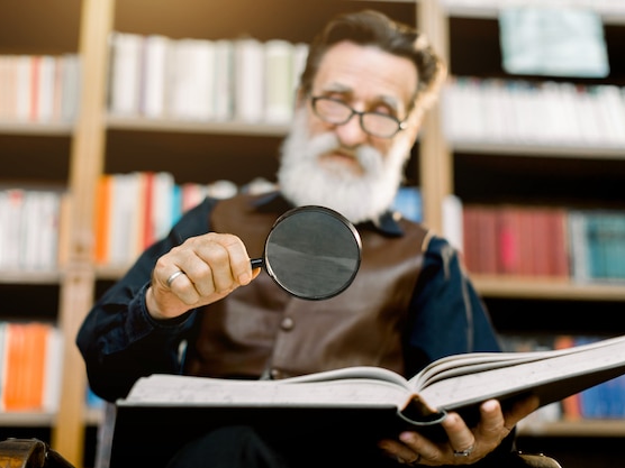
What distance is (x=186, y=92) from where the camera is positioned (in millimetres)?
1871

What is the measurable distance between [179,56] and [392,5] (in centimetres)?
60

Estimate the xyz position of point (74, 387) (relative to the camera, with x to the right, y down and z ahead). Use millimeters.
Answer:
(-555, 359, 1683)

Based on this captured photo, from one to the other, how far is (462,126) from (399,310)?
2.77 feet

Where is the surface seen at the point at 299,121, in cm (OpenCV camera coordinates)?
(-3, -23, 150)

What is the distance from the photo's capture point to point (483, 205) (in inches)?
87.1

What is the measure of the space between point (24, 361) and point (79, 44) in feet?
3.14

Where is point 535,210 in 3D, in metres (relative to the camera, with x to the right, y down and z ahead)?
(0.60, -0.06, 1.94)

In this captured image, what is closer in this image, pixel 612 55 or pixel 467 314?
pixel 467 314

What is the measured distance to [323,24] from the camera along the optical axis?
2041 mm

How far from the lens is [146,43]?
1.88 m

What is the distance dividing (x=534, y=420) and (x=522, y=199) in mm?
728

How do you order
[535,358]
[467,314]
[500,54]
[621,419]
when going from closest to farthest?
[535,358]
[467,314]
[621,419]
[500,54]

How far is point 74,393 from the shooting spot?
1680 mm

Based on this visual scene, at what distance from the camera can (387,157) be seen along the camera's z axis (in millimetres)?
1442

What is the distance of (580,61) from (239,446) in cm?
163

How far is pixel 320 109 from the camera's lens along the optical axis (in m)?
1.40

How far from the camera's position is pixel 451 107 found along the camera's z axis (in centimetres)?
193

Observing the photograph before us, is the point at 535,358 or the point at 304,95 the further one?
the point at 304,95

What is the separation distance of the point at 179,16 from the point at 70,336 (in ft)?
3.07

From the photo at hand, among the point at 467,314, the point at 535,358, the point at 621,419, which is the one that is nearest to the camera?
the point at 535,358

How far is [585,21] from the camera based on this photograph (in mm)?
1984
